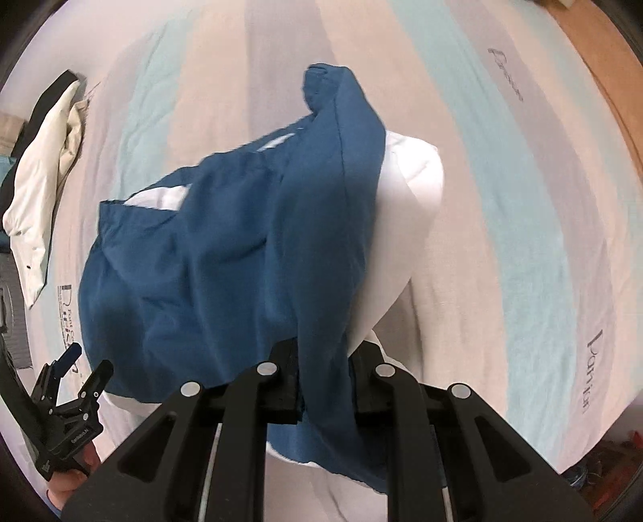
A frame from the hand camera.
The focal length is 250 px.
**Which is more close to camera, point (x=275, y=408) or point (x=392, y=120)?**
Point (x=275, y=408)

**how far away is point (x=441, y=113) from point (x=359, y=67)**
155 mm

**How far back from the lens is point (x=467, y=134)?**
288 mm

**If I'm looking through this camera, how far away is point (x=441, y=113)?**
295 mm

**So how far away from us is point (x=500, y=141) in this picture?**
282 mm

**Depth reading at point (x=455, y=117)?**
293 mm

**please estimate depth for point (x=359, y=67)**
311 mm

